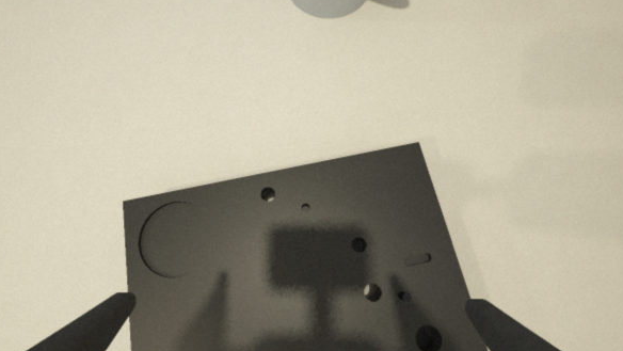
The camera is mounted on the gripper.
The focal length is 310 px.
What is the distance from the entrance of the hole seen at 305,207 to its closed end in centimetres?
1 centimeter
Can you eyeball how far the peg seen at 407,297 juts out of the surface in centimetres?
1 centimeter
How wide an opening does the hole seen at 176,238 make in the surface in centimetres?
5 centimeters
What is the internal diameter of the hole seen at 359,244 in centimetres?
1 centimeter
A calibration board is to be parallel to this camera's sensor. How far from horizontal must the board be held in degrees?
16 deg
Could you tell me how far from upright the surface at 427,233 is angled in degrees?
90 deg
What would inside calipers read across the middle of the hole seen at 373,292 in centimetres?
1 centimeter
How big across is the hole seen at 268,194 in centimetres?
1 centimeter
